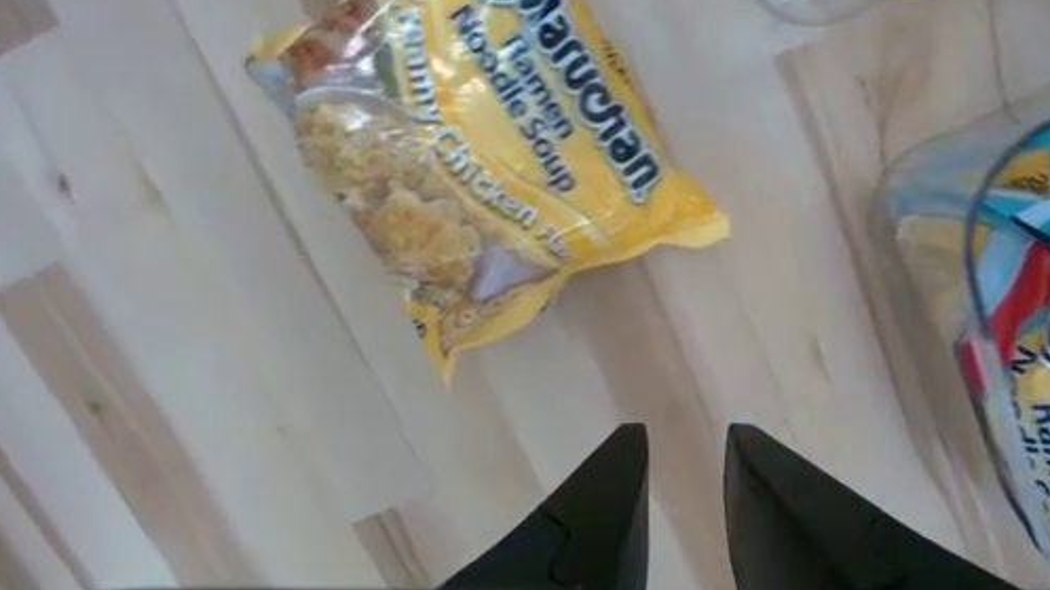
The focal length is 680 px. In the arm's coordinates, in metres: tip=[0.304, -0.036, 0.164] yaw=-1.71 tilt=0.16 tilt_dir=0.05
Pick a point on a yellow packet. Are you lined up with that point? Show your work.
Yellow packet: at (453, 89)
Where the gripper would land: (660, 300)
Gap right in the image: about -0.072 m
Gap up in the image: about 0.077 m
Image right, in the arm's axes = (cos(yaw), sin(yaw)) = (cos(-1.71), sin(-1.71)) = (-0.139, -0.990)
Image up, in the arm's axes = (-sin(yaw), cos(yaw)) = (0.990, -0.139)
Move = gap right * image right + gap up * image up = -0.072 * (-0.139, -0.990) + 0.077 * (0.990, -0.139) = (0.086, 0.061) m
New position = tip + move = (0.304, -0.036) + (0.086, 0.061) = (0.390, 0.025) m
Length of the move = sqrt(0.086^2 + 0.061^2) = 0.105 m
Lined up (within 0.02 m)? 0.105 >= 0.02, so no
